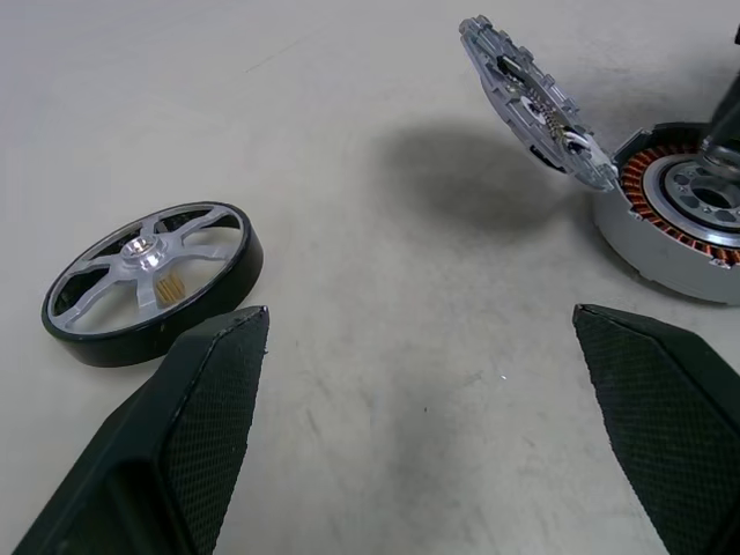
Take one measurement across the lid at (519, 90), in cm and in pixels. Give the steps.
Real size ≈ 8.7 cm
Endpoints: (461, 23), (607, 190)
Apparent size = sqrt((607 - 461)^2 + (190 - 23)^2) = 222 px
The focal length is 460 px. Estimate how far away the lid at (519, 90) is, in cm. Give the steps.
Distance from the camera = focal length * real size / apparent size = 460 * 8.7 / 222 = 18.0 cm
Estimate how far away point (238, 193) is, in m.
0.238
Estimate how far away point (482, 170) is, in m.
0.247
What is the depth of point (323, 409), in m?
0.171
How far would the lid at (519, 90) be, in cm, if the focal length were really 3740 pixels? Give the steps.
Distance from the camera = focal length * real size / apparent size = 3740 * 8.7 / 222 = 146.6 cm
